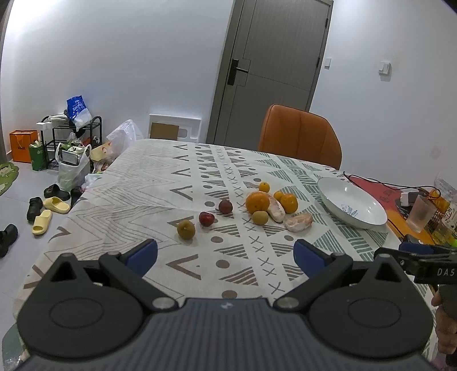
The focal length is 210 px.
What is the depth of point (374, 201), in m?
0.48
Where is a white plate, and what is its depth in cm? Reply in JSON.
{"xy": [346, 201], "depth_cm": 50.7}
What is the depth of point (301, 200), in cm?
46.5
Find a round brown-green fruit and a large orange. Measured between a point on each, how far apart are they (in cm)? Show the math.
Round brown-green fruit: at (186, 228), depth ~ 29.4 cm
Large orange: at (257, 201), depth ~ 37.4 cm
Offset in the image plane ~ 11.7 cm
Depth offset = 37.4 - 29.4 = 8.0 cm
Distance = sqrt(offset in the image plane**2 + depth offset**2) = sqrt(11.7**2 + 8.0**2) = 14.2 cm
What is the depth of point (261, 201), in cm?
37.4
